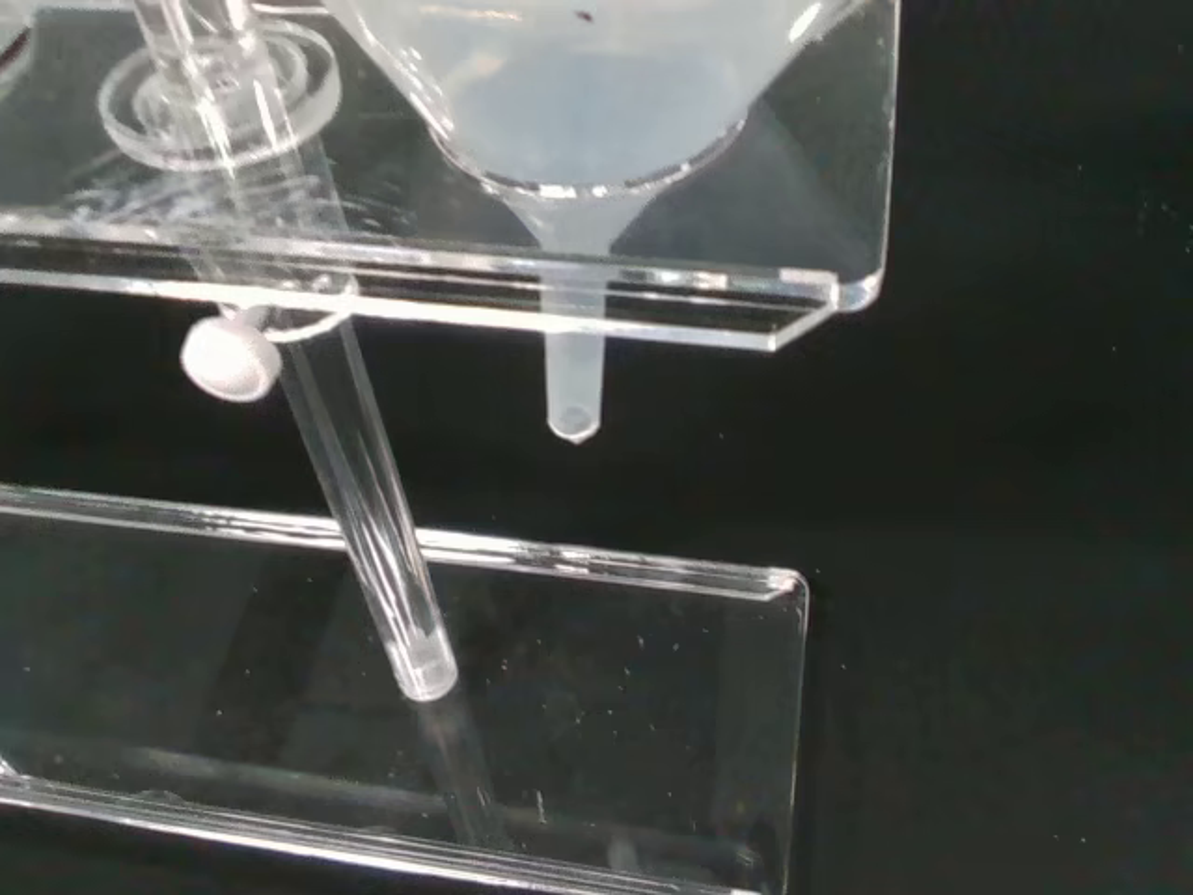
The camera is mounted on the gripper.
Query: How much distance lies between the white screw knob at (x=232, y=355) and the funnel stand at (x=707, y=711), point to point? (Unit: cm) Round it. Return JSON.
Result: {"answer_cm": 17}
Query: Camera-wise, the white screw knob or the funnel stand, which is closer? Return JSON.
Result: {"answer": "white screw knob"}
